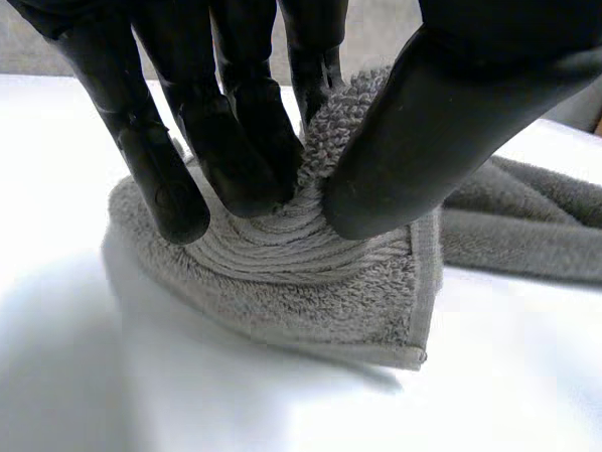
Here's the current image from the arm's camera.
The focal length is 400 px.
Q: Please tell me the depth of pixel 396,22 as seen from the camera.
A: Around 798 millimeters
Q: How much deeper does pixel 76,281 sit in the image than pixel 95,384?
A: Around 44 millimeters
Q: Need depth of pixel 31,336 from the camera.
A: Around 177 millimeters
